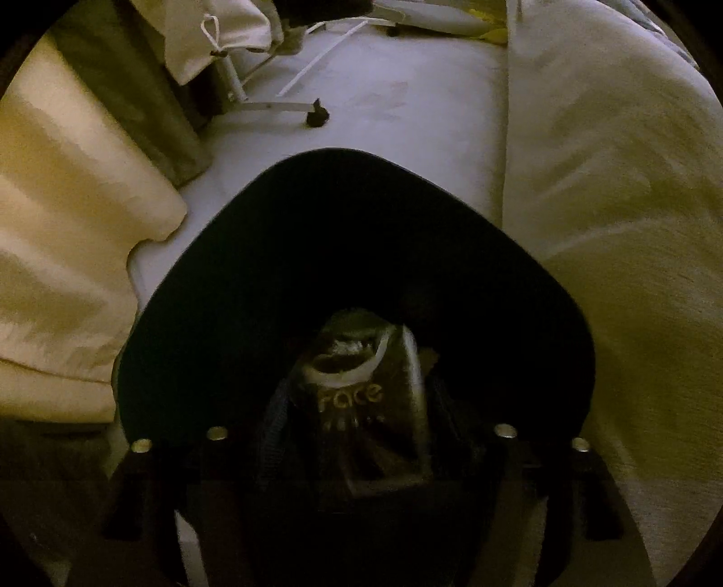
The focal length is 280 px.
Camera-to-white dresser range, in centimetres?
I'd need a view that shows the white dresser, and this one doesn't.
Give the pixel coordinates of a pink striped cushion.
No pink striped cushion in view, so I can't say.
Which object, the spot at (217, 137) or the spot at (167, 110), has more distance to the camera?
The spot at (217, 137)
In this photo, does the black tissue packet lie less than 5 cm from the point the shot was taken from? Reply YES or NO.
NO
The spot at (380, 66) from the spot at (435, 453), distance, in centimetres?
~86.9 cm
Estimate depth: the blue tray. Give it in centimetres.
I can't spot any blue tray.
